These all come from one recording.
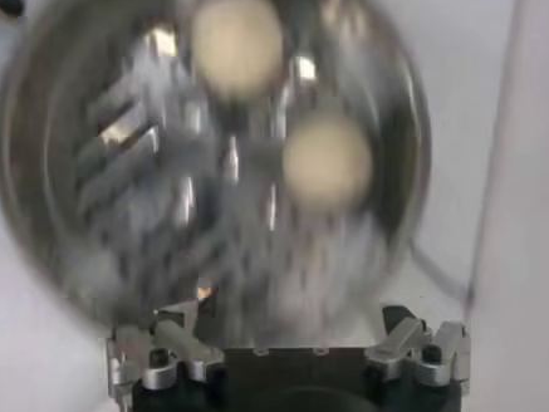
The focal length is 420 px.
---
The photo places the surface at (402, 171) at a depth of 12.6 inches.
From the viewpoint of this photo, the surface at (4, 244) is 18.5 inches away.
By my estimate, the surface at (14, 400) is 18.5 inches from the camera.
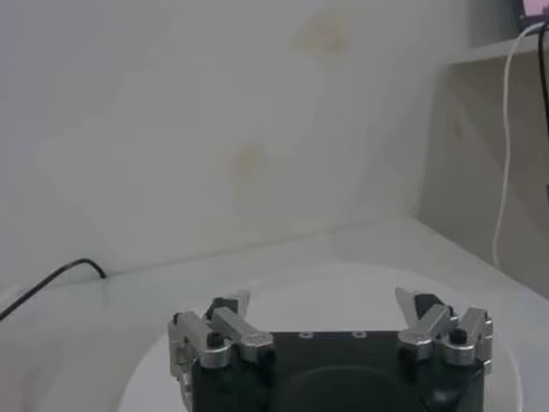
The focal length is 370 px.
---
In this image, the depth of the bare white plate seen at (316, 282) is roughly 17.2 inches.
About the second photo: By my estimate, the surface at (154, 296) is 20.6 inches from the camera.
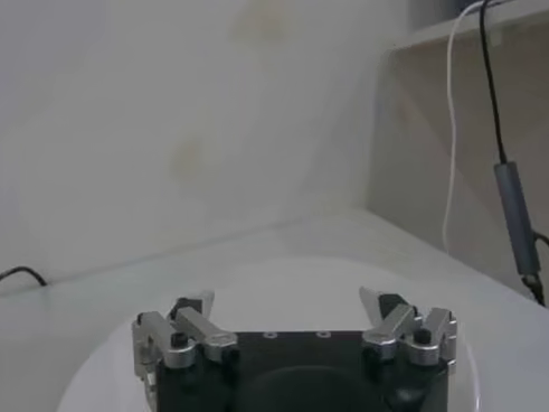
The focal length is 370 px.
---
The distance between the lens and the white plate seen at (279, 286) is 16.3 inches.
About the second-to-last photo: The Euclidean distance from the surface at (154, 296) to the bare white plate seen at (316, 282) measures 9.2 inches.
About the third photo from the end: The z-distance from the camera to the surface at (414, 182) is 12.3 inches.
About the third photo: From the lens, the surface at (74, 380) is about 11.6 inches away.
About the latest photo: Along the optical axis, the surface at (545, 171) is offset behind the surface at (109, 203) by 7.7 inches.
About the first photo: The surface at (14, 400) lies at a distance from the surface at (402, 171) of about 19.7 inches.
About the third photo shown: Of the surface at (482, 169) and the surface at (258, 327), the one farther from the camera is the surface at (482, 169).
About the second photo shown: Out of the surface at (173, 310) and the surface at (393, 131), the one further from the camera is the surface at (393, 131).
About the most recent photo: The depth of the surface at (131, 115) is 21.5 inches.
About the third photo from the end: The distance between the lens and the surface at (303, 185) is 13.5 inches.
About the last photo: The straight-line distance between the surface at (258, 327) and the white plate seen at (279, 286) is 2.3 inches.
